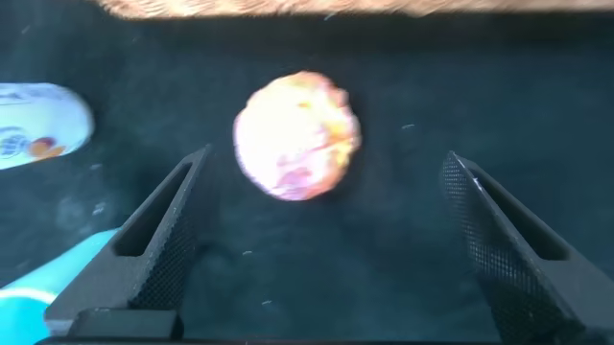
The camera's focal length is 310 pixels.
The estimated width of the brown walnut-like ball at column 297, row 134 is 7.5 centimeters.
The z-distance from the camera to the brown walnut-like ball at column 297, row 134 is 16.8 centimeters.
